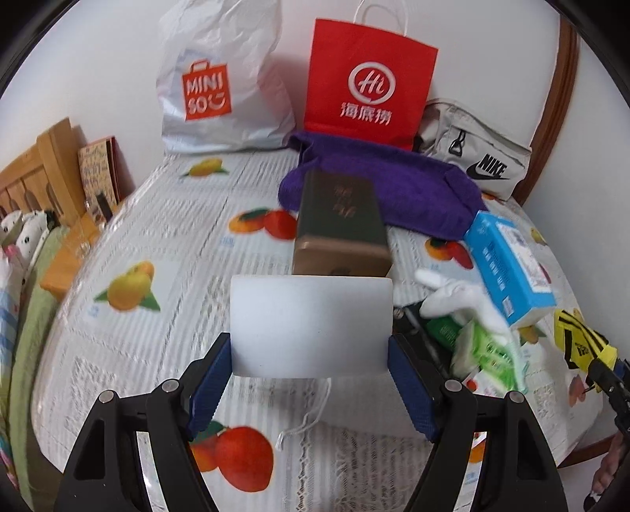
### Tell me how far into the scene the purple towel sits, measured from the camera. In cm, please. Use a full sentence.
The purple towel lies at roughly 36.8 cm from the camera.

### Determine the physical width of the white foam-like block. In cm, please. Use a full sentence.
The real width of the white foam-like block is roughly 4.6 cm.

### For the white foam-like block and the red paper bag near (x=368, y=75), whose distance to the camera is larger? Use a full sentence.
Between the white foam-like block and the red paper bag near (x=368, y=75), the greater distance from the camera belongs to the red paper bag.

